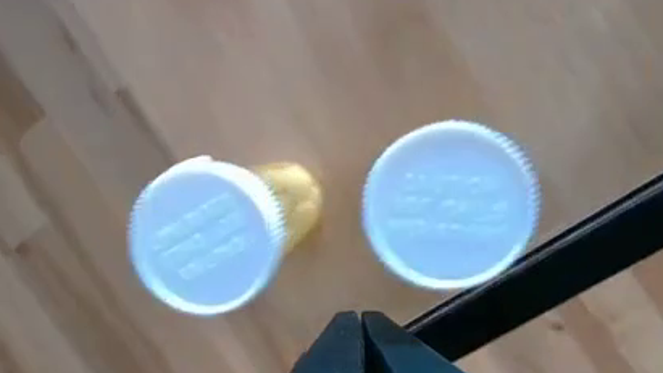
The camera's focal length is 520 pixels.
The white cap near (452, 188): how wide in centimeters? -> Around 2.6 cm.
